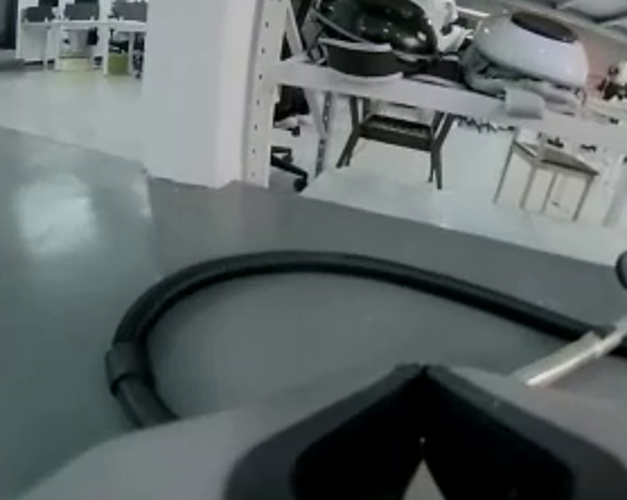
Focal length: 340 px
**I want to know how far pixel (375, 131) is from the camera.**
1545 mm

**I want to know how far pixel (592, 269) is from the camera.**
618 mm

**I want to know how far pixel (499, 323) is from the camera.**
483 mm

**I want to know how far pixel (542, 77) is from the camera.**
548 mm

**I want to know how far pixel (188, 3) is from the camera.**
614 mm

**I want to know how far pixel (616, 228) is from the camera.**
1166 mm

